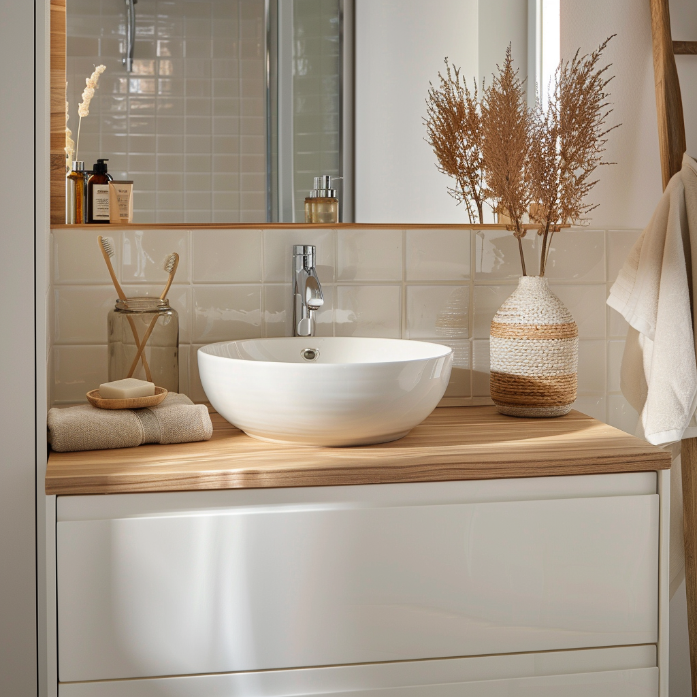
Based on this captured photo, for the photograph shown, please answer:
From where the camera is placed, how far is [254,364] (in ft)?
3.15

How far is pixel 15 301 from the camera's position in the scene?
3.01 feet

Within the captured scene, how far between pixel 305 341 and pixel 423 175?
16.7 inches

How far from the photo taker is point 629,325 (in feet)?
4.70

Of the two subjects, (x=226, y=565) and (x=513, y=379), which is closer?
(x=226, y=565)

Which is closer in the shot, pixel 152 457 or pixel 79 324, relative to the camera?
pixel 152 457

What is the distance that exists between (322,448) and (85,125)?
0.75 metres

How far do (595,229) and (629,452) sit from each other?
577 mm

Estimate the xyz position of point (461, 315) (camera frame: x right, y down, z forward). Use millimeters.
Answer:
(222, -65, 1390)

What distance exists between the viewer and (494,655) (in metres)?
0.99

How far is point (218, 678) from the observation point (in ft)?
3.09

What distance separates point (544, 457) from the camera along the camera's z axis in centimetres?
99

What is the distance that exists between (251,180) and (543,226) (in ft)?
1.81

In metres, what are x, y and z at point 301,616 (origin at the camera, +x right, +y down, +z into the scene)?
(-0.06, 0.36, 0.95)

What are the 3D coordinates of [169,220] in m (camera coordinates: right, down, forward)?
(-0.33, -0.24, 1.32)

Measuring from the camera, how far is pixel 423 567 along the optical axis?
970 millimetres

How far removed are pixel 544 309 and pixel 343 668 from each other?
0.66 m

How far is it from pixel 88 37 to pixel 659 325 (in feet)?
3.79

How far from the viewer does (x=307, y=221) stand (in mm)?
1361

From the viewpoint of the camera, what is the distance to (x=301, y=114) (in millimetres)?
1357

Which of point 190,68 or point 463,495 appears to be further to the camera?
point 190,68
